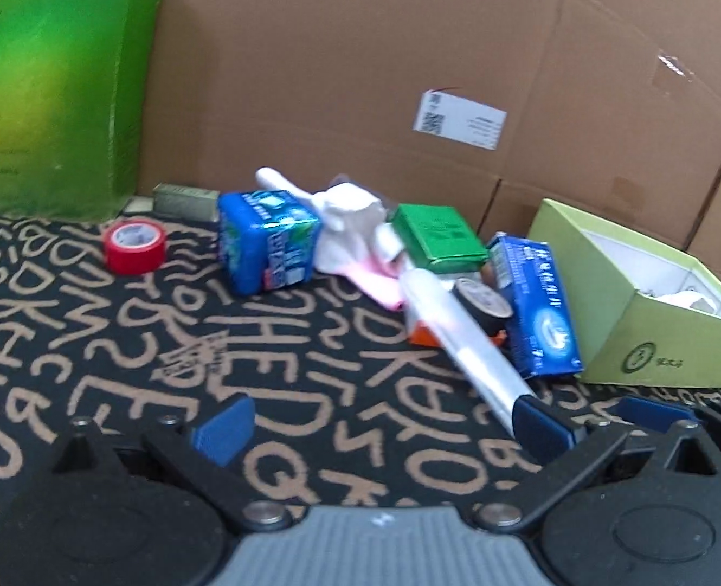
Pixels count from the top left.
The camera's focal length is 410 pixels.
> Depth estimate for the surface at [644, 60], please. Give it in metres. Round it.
0.30 m
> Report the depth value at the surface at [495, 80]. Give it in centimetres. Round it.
32 cm
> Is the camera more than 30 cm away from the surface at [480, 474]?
no
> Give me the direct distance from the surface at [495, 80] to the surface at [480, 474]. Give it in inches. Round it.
13 in
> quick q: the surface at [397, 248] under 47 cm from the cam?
yes
